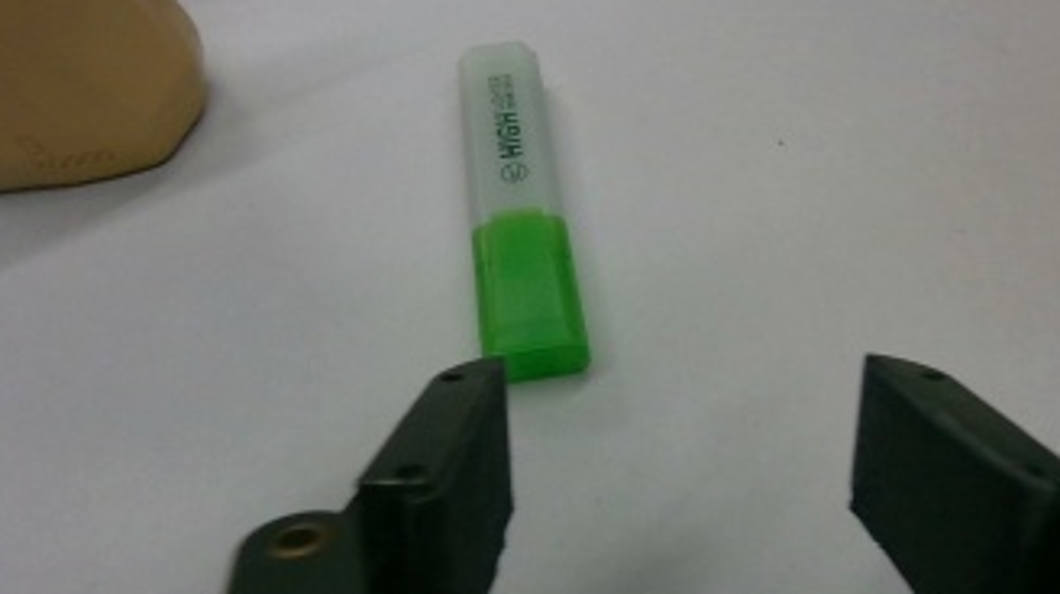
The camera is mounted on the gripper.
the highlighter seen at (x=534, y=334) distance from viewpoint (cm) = 15.7
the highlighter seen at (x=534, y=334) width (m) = 0.021
